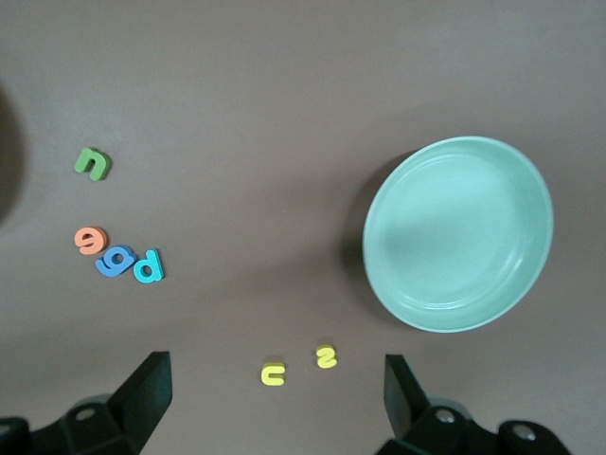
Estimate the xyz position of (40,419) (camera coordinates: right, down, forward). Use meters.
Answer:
(-0.278, 0.199, 0.380)

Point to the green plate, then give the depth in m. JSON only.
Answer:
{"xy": [457, 233], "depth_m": 0.381}

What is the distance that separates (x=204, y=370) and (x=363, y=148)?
0.929 feet

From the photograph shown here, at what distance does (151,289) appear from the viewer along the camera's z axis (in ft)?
1.196

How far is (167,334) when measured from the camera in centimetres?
37.6

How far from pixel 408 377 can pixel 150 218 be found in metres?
0.296

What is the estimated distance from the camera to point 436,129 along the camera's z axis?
362 millimetres

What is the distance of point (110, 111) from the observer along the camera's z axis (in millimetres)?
327

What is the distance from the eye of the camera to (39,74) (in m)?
0.315

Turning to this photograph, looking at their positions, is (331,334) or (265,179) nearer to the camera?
(265,179)

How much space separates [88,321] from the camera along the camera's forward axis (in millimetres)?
364

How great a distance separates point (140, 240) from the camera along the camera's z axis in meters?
0.353

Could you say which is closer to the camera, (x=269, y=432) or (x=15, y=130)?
(x=15, y=130)

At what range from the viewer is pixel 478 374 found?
427mm

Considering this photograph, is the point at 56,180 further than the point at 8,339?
No

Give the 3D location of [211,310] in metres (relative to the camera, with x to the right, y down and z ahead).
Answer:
(-0.096, 0.084, 0.376)

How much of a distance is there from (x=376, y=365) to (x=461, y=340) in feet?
0.334

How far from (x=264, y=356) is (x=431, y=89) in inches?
12.65
